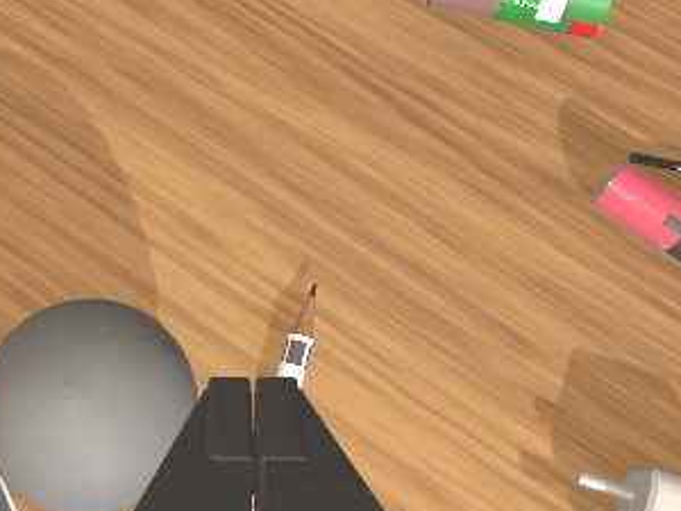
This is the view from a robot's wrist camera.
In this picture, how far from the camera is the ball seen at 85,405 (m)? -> Along the camera's viewing axis, the ball seen at 85,405 is 0.232 m out.
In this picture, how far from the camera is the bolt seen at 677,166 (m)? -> Along the camera's viewing axis, the bolt seen at 677,166 is 0.337 m out.
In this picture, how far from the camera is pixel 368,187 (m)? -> Along the camera's viewing axis, pixel 368,187 is 0.328 m out.
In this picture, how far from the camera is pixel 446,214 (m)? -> Along the camera's viewing axis, pixel 446,214 is 0.328 m out.
